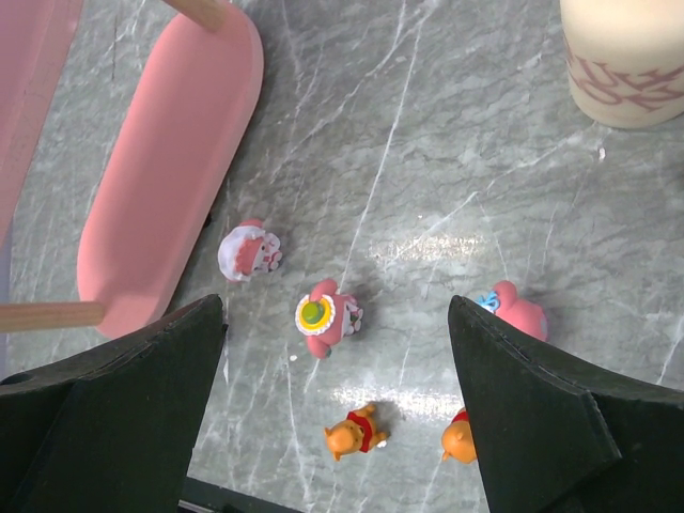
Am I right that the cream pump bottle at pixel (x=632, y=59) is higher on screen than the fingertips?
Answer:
Yes
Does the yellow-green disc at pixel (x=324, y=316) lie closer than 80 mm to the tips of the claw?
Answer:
No
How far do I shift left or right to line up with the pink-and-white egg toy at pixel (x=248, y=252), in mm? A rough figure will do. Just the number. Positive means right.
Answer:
-82
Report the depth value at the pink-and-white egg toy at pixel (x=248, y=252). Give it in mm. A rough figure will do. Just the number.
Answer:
357
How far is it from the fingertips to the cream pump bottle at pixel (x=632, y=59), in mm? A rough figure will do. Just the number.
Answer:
171
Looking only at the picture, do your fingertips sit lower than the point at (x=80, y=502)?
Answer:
No
